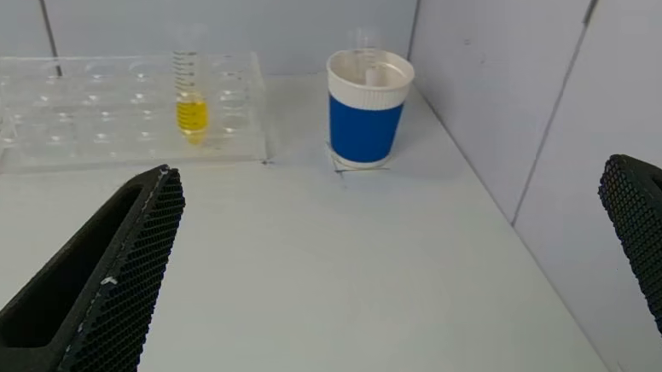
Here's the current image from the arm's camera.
- How wide does the hand have to open to take the paper cup, in cm? Just the number.
= 6.3
- Can u tell how long the paper cup is
In cm, please. Just the number.
= 10.7
